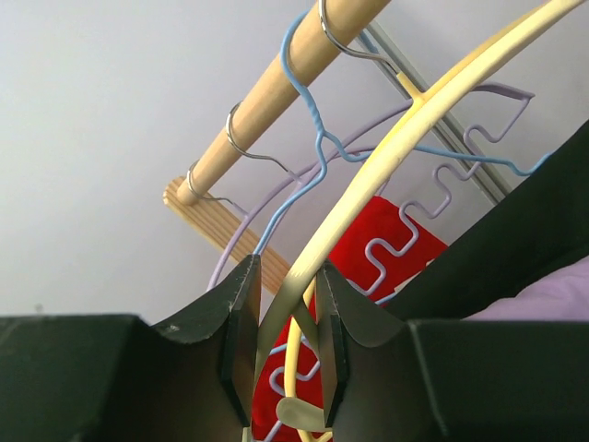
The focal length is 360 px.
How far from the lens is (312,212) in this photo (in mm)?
578

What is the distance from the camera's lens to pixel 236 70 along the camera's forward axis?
55.8cm

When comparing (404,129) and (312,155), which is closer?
(404,129)

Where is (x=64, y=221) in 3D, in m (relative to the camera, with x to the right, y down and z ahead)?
(-0.326, 0.000, 0.507)

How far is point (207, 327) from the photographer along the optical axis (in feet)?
0.243

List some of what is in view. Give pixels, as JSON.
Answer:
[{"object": "cream hanger", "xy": [368, 175]}]

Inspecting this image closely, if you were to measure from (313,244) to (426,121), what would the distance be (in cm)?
5.5

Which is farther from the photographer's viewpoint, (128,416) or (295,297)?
(295,297)

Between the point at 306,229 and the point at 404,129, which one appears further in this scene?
the point at 306,229

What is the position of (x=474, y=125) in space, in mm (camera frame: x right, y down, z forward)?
(285, -152, 567)

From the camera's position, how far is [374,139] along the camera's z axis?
1.978 ft

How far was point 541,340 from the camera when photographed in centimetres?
3.3

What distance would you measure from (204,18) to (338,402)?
0.595 m

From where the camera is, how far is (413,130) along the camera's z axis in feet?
0.387

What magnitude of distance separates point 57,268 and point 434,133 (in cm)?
63.0

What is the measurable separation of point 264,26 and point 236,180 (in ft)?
0.813

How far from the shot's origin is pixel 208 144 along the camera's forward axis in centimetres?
55.3

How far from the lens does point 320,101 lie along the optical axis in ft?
1.888
